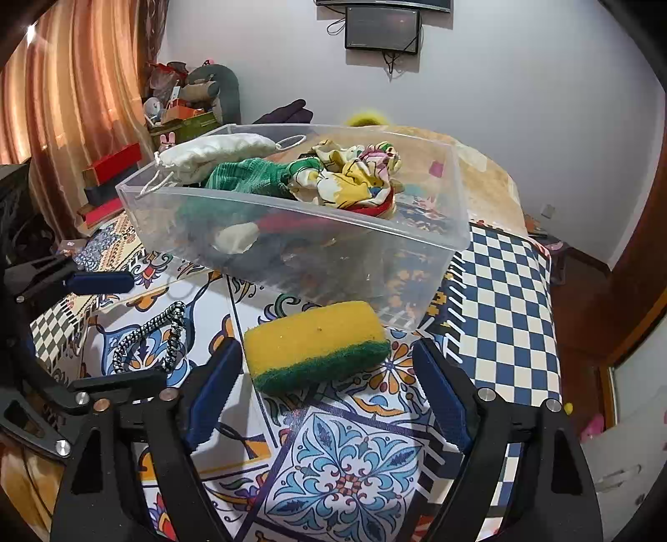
Operator: Tell me the distance from the camera to the spot at <287, 475>. (in metres)
Robot: around 0.093 m
Operator: the spot at <326, 468> or the spot at <479, 235> nearer to camera
Robot: the spot at <326, 468>
Operator: Work out how far the spot at <244, 116> is from the spot at <520, 284>. (in metres)
Robot: around 1.900 m
Operator: How far is the spot at <347, 322> from me, looking through this camera, in metres?
Robot: around 0.111 m
Operator: How far is the spot at <244, 116> beyond the spot at <332, 385> as seen from the camera, in metres?
Robot: around 1.377 m
